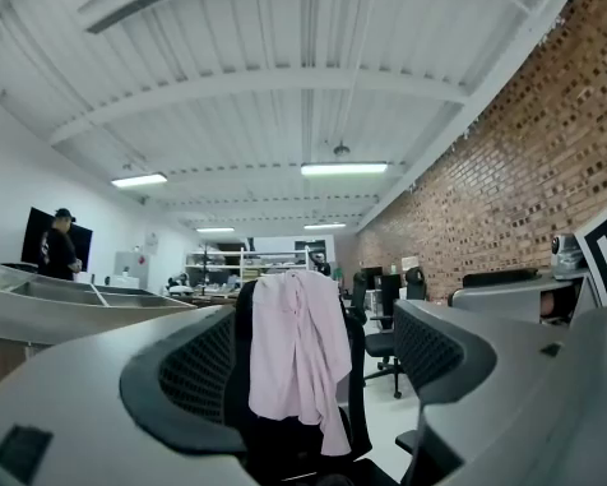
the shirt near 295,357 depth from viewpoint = 0.52 metres
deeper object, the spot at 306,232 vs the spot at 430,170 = the spot at 306,232
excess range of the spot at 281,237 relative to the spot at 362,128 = 3.00 metres
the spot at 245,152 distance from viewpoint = 2.61 metres
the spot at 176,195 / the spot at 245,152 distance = 2.51 metres
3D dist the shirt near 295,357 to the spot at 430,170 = 2.77 metres
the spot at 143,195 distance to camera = 3.74 metres
